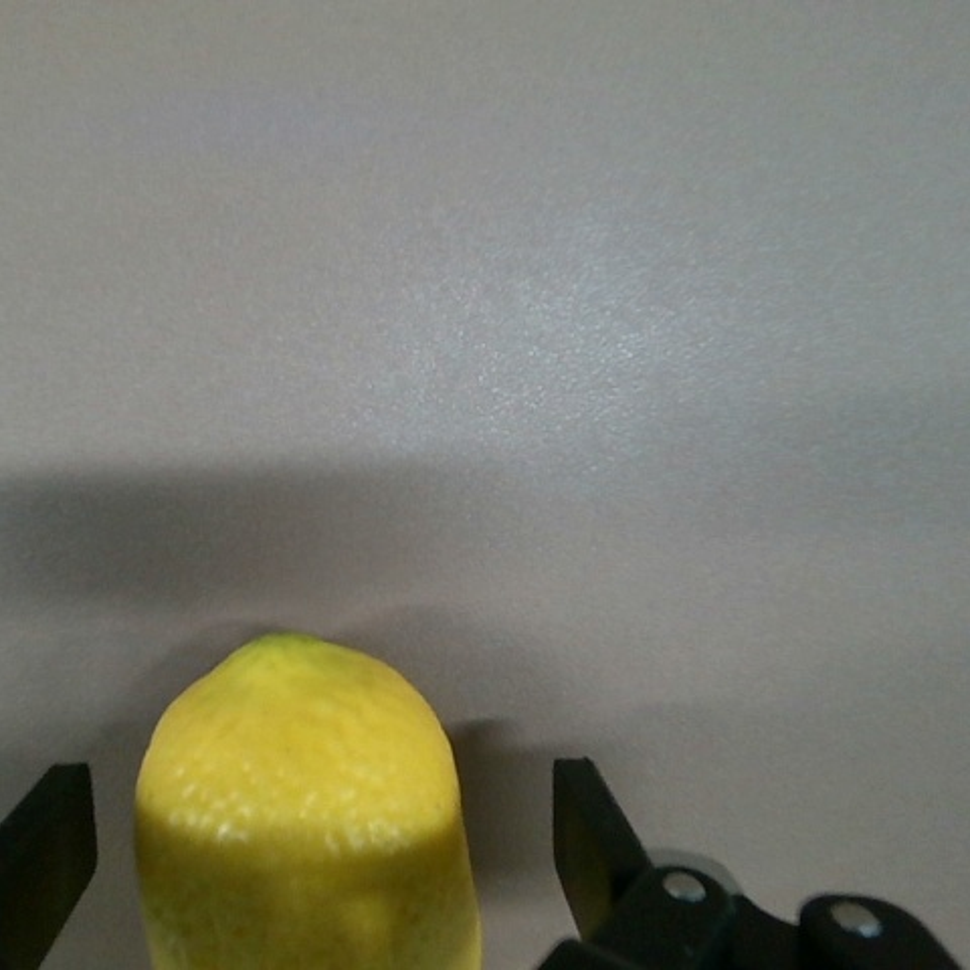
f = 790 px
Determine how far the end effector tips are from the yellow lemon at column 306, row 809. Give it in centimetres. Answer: 3.9 centimeters
